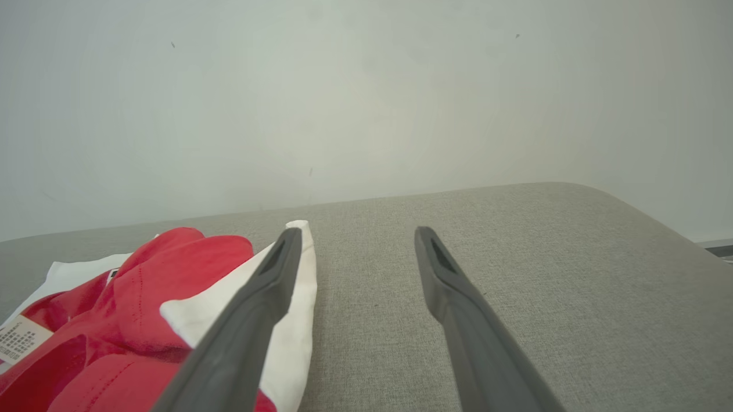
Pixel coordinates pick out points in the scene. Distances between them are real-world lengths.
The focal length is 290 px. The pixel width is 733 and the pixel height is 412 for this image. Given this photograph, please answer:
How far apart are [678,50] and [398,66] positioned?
0.49 metres

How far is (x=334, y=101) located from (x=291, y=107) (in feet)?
0.25

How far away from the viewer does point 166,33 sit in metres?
0.44

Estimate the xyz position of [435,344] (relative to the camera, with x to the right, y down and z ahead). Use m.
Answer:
(0.047, 0.094, 0.192)

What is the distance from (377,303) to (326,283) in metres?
0.05

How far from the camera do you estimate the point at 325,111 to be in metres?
0.50

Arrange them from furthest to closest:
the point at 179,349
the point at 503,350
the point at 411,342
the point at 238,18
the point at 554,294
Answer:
the point at 238,18 > the point at 554,294 > the point at 411,342 > the point at 179,349 > the point at 503,350

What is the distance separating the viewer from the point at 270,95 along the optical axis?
0.49 meters

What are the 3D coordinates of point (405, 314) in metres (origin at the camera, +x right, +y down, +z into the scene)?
(0.029, 0.082, 0.215)

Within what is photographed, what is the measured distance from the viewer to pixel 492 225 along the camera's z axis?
314 millimetres

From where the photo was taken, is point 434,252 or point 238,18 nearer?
point 434,252

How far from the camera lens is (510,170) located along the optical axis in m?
0.55

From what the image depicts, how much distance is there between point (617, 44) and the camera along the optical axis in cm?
45.1

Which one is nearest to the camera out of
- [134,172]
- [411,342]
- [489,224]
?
[411,342]

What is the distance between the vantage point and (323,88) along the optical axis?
483 millimetres

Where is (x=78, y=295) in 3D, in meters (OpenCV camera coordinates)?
(-0.213, 0.066, 0.201)

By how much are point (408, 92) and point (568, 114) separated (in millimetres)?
294

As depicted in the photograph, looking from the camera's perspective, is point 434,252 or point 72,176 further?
point 72,176

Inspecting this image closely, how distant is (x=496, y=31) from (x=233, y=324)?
1.787 feet

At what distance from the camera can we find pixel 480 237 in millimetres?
294

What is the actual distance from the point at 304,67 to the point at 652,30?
22.90 inches

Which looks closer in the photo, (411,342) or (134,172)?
(411,342)

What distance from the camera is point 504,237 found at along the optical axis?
29.3 cm
